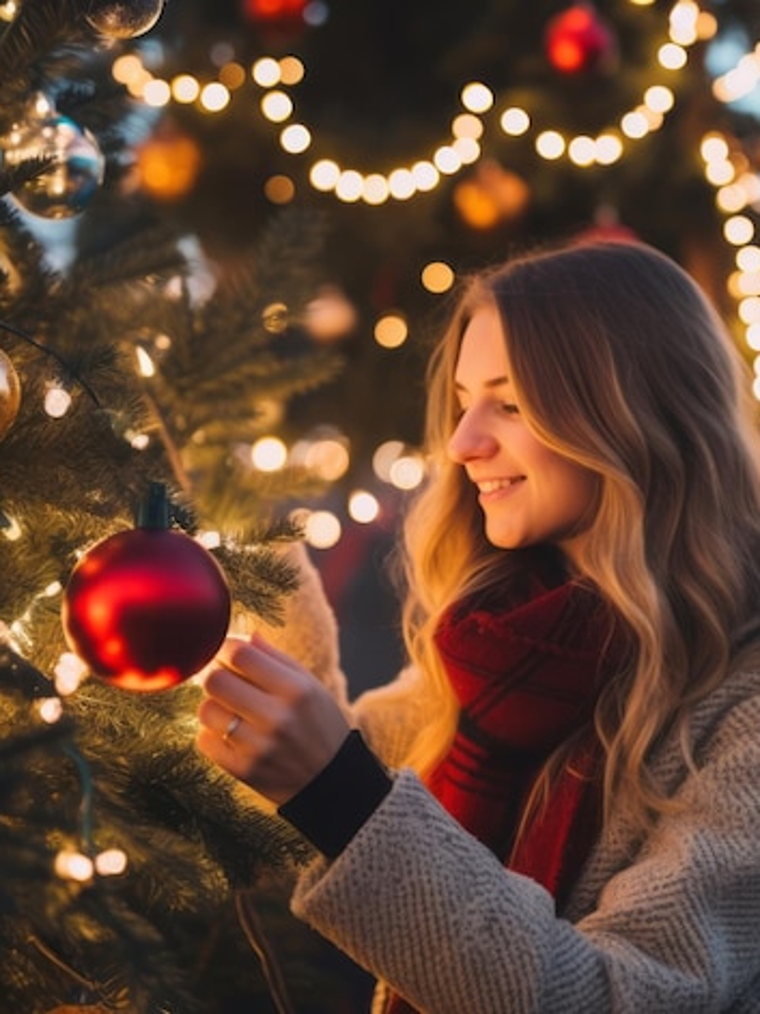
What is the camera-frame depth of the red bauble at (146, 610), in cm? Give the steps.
Edges: (62, 610), (232, 610)
Physical span parallel to the image plane ~ 15.9 cm
Span in the image = 232 - 62 = 170 px
Focal length ~ 1550 px
Depth = focal length * physical span / span in the image = 1550 * 15.9 / 170 = 145.0 cm
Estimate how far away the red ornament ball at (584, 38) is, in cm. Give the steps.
Edges: (543, 40), (614, 40)
Physical span parallel to the image plane ~ 23.5 cm
Span in the image = 614 - 543 = 71 px
Depth = focal length * physical span / span in the image = 1550 * 23.5 / 71 = 513.0 cm
